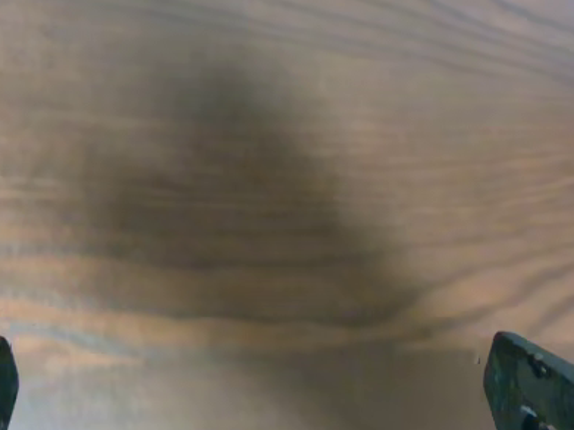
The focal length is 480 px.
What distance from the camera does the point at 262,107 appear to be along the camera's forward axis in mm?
287

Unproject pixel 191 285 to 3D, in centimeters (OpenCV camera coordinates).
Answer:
(-4.9, 3.6, 24.2)

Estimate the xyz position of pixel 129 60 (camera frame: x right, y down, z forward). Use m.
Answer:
(-0.090, -0.088, 0.262)

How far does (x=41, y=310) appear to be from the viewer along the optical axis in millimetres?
212

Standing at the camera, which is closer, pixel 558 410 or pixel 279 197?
pixel 558 410

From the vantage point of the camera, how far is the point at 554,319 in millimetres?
327

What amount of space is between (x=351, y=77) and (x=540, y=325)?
7.91 inches

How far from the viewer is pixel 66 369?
210mm

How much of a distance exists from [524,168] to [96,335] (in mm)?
306

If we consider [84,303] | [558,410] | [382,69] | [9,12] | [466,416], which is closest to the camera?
[558,410]

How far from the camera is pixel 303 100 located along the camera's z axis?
30.0 cm

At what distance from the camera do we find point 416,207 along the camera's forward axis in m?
0.309

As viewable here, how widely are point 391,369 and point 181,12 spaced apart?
0.243m

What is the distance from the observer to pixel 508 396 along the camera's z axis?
0.093 metres

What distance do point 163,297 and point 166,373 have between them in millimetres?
36

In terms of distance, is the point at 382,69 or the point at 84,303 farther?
the point at 382,69

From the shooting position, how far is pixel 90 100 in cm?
24.7

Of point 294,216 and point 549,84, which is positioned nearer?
point 294,216

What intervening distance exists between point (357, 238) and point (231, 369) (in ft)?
0.347

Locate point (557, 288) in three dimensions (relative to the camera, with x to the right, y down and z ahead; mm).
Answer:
(179, 49, 335)

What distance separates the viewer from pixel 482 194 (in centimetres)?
33.4

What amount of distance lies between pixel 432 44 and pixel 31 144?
28.1 centimetres

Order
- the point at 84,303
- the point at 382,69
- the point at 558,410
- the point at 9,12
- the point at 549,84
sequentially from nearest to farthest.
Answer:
the point at 558,410 → the point at 84,303 → the point at 9,12 → the point at 382,69 → the point at 549,84
